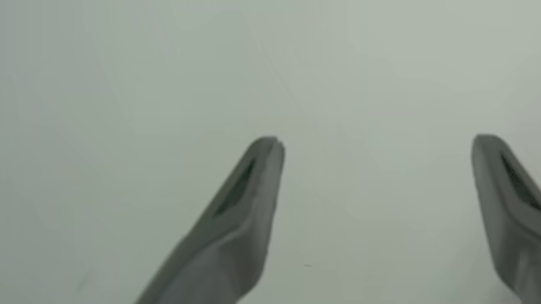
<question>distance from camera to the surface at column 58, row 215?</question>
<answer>From the viewpoint of this photo, the surface at column 58, row 215 is 593 mm away.</answer>
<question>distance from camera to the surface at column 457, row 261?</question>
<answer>From the viewpoint of this photo, the surface at column 457, row 261 is 717 mm away.</answer>
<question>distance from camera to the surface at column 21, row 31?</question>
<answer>From the viewpoint of this photo, the surface at column 21, row 31 is 490 mm away.</answer>
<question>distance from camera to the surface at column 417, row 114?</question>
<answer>From the viewpoint of this photo, the surface at column 417, row 114 is 579 mm away.</answer>
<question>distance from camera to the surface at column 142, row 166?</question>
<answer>From the viewpoint of this photo, the surface at column 142, row 166 is 574 mm away.</answer>
